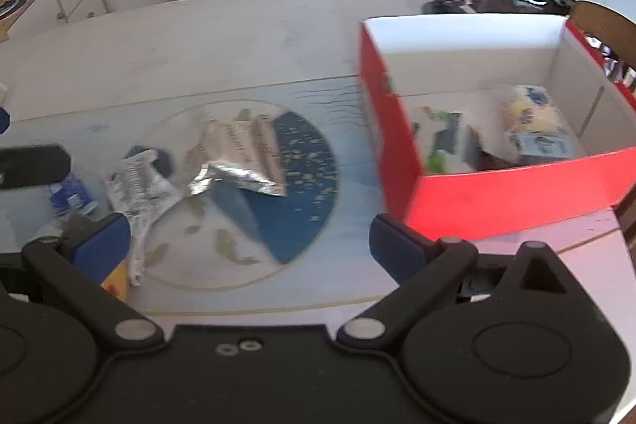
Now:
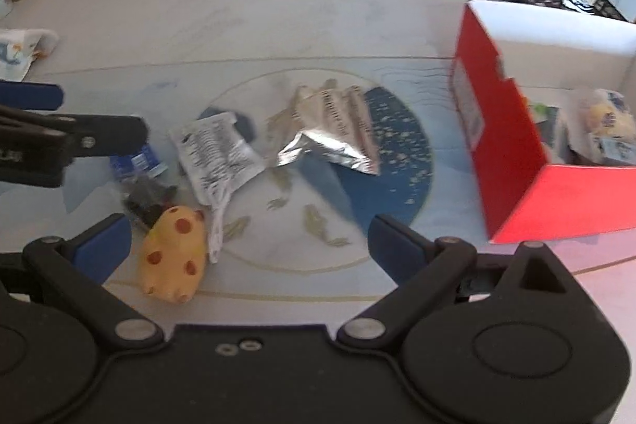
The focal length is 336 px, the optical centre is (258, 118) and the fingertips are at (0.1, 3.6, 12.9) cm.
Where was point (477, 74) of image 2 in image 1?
[374, 91]
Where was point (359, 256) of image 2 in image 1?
[266, 272]
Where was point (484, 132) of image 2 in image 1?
[384, 146]
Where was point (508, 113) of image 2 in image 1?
[394, 127]
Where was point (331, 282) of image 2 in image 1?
[241, 297]
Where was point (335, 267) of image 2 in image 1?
[244, 284]
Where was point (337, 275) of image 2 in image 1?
[246, 291]
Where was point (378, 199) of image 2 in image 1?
[285, 219]
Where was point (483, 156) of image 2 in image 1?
[385, 169]
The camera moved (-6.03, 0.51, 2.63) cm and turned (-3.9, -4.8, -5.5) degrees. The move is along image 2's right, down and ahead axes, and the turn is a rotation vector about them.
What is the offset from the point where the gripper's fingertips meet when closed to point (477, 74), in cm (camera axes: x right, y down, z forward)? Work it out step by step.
Match in image 1: (374, 91)
Lens distortion: too large to triangulate
Estimated depth ≈ 23.8 cm
Right of the camera ≈ 18.4 cm
Down from the camera ≈ -3.7 cm
From the fingertips = (right, down, depth) - fingertips = (18.4, -3.7, 23.8) - (0.1, 3.6, 12.9) = (18.3, -7.3, 10.9) cm
Between the fingers? no
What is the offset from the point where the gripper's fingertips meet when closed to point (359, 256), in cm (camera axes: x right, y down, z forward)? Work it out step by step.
Match in image 1: (266, 272)
Lens distortion: too large to triangulate
Estimated depth ≈ 23.3 cm
Right of the camera ≈ 7.7 cm
Down from the camera ≈ 10.5 cm
From the fingertips = (right, down, depth) - fingertips = (7.7, 10.5, 23.3) - (0.1, 3.6, 12.9) = (7.6, 6.9, 10.4) cm
Between the fingers? no
